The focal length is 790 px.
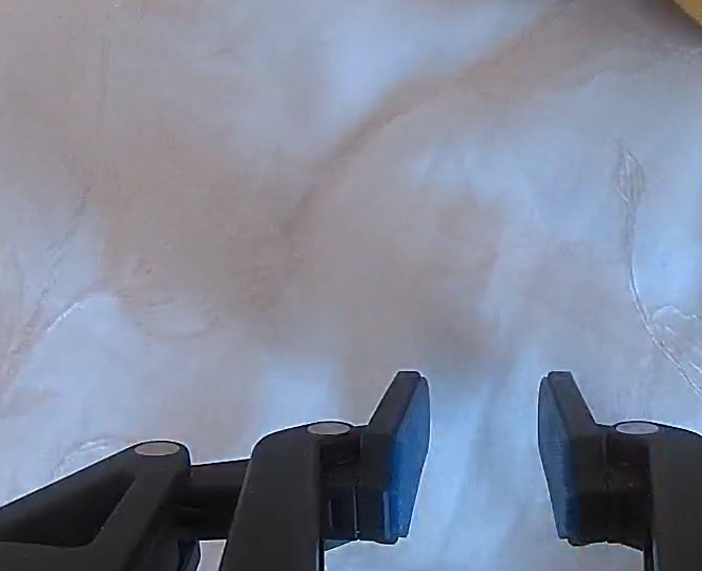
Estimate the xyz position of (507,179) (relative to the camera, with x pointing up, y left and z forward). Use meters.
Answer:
(0.024, -0.035, 0.173)

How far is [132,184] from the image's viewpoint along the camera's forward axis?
0.17 metres

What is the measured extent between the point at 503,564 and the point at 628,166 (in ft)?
0.31

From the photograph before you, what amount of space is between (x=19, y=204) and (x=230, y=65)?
0.198 ft

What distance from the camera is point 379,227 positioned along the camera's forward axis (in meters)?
0.17

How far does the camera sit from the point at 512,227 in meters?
0.17

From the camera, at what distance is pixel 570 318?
168 mm

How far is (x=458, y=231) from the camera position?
172mm

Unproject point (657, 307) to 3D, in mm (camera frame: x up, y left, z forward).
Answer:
(-6, -69, 168)

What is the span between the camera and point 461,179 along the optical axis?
0.17 meters

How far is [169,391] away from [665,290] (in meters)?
0.11

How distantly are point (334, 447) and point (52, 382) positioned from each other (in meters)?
0.09

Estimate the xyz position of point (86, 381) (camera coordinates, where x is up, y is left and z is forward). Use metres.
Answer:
(-0.022, 0.059, 0.167)

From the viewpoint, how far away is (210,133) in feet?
0.58

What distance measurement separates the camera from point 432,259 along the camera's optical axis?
6.75 inches

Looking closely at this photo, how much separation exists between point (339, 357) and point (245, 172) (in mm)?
46

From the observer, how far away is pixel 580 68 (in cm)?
17.4

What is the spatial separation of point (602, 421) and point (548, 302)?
2.9 cm
